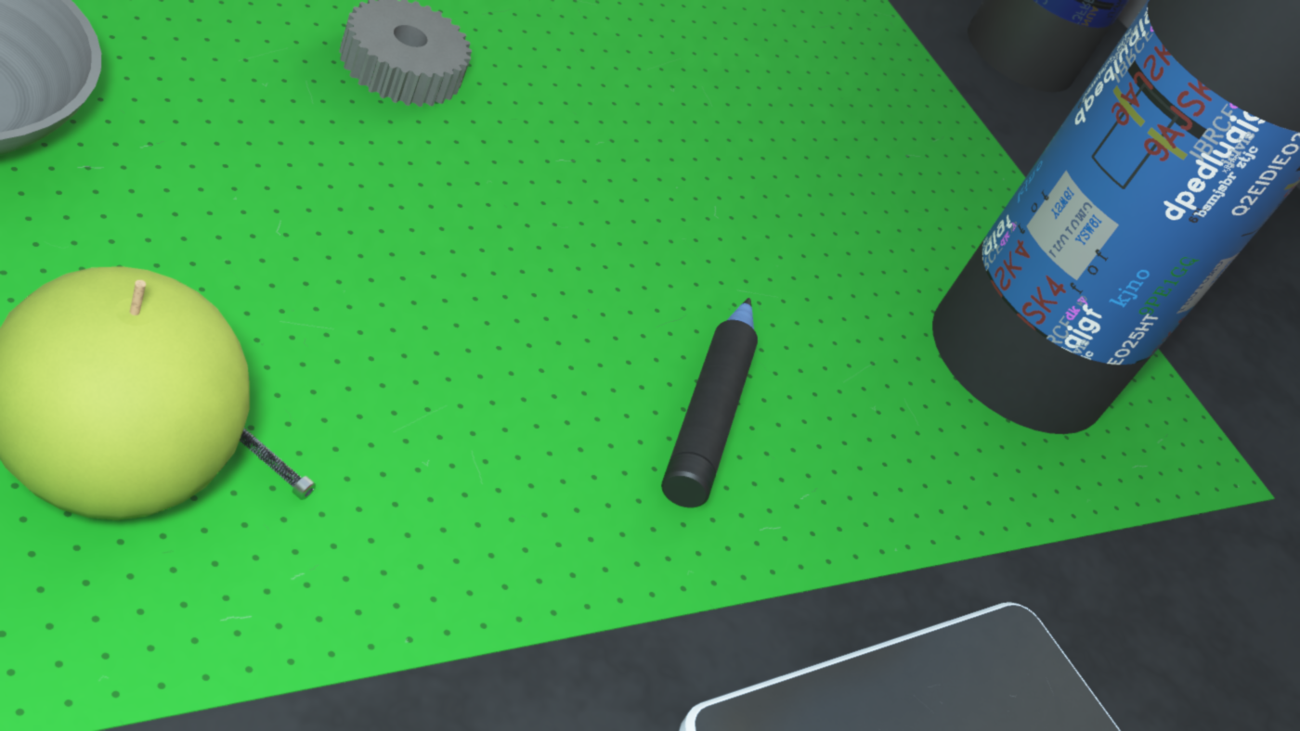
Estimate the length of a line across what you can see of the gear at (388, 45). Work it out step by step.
True size ≈ 4.6 cm
Edges: (344, 30), (464, 72)
Size in the image = √((464 - 344)² + (72 - 30)²) = 127 px
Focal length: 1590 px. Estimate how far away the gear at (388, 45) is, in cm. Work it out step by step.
Distance = focal length × true size / size in the image = 1590 × 4.6 / 127 = 57.6 cm
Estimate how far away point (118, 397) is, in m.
0.39
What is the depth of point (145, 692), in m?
0.40
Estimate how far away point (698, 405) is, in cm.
52.1
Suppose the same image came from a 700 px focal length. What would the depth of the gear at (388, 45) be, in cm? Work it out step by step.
Distance = focal length × true size / size in the image = 700 × 4.6 / 127 = 25.4 cm
